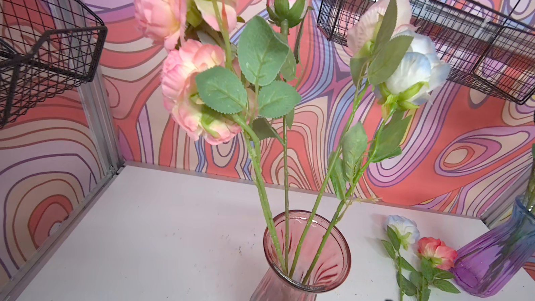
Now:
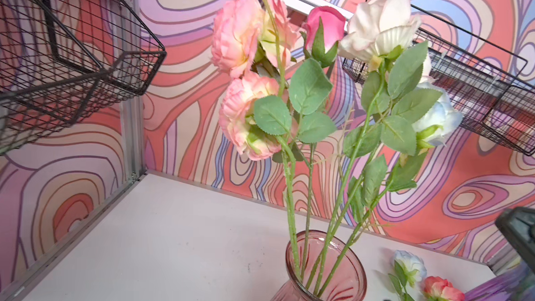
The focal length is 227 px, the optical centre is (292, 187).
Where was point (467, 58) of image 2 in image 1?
[455, 0]
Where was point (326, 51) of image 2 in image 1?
[291, 6]
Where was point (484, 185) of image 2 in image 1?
[476, 140]
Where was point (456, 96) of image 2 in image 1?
[443, 45]
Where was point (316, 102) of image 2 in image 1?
[273, 69]
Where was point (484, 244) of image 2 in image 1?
[477, 199]
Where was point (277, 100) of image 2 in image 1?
[225, 72]
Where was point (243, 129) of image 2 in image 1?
[193, 110]
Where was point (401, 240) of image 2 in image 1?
[394, 204]
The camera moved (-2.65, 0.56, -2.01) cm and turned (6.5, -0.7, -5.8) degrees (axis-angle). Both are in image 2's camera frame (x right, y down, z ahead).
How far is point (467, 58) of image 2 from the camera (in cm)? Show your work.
In image 1: (455, 0)
Lens distortion: small, but non-square pixels can throw off triangulation
Estimated depth ≈ 51.1 cm
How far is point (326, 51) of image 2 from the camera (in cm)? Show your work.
In image 1: (291, 6)
Lens distortion: small, but non-square pixels can throw off triangulation
Estimated depth ≈ 25.9 cm
